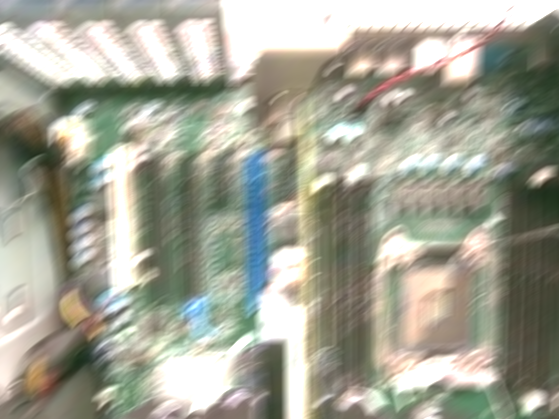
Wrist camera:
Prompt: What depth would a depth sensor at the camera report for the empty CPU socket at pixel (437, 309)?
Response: Approx. 28.6 cm

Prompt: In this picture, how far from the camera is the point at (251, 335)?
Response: Approx. 27.7 cm

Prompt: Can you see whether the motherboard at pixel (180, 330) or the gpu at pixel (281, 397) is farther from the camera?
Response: The motherboard

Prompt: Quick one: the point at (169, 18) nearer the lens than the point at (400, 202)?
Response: Yes

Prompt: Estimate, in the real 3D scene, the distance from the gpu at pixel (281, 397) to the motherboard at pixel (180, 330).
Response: Approx. 16.5 cm

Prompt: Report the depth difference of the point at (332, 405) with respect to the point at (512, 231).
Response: Approx. -18.2 cm

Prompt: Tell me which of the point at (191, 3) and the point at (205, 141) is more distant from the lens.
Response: The point at (205, 141)

